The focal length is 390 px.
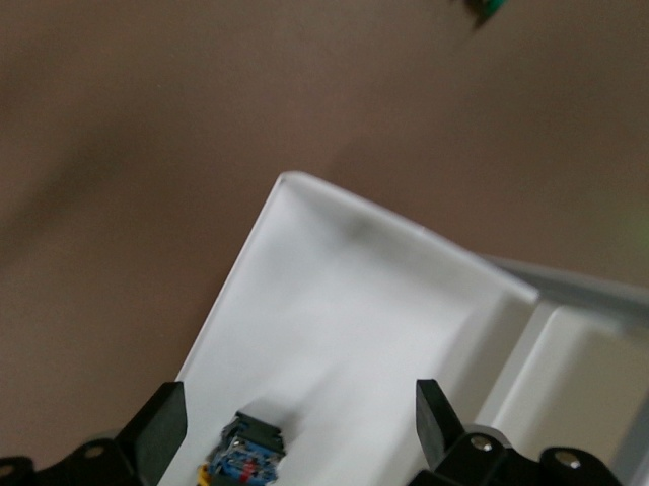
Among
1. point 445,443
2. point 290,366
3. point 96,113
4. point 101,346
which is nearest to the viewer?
point 445,443

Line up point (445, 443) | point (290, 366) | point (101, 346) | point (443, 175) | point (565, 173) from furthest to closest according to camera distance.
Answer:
point (565, 173)
point (443, 175)
point (101, 346)
point (290, 366)
point (445, 443)

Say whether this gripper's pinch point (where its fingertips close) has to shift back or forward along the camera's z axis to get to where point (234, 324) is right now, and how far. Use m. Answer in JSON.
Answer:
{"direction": "forward", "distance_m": 0.085}

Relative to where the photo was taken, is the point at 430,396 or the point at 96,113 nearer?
the point at 430,396

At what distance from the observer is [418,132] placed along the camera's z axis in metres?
0.404

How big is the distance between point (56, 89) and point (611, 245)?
61.3cm

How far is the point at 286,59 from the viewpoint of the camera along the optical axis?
36.9 cm

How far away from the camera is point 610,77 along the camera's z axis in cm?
44.0

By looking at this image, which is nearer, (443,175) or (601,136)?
(443,175)

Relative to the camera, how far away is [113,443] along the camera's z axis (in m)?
0.107

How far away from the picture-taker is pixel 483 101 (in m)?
0.413

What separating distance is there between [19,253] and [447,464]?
1.302 feet

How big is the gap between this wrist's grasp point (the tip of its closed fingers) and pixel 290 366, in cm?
10.3

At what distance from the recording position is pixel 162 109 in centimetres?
35.4

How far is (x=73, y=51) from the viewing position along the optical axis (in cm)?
33.3

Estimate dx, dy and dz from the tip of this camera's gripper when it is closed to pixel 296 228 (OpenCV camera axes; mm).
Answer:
(-8, -70, 88)

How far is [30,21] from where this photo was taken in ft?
1.065

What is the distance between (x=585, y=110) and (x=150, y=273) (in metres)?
0.499

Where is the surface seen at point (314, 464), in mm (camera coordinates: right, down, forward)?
(-8, 156, 276)

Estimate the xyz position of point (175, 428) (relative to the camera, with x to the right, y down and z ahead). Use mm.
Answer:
(-54, 66, 140)

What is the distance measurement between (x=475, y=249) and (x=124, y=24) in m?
0.407

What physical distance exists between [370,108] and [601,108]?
0.276m

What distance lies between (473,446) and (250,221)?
0.312 meters

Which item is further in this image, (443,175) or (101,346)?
(443,175)

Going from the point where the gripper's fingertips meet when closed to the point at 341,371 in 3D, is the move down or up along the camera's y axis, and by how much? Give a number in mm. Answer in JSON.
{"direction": "down", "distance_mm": 28}

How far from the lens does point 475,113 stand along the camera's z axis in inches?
16.29

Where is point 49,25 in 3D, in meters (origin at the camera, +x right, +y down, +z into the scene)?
(-0.233, -0.184, 0.328)
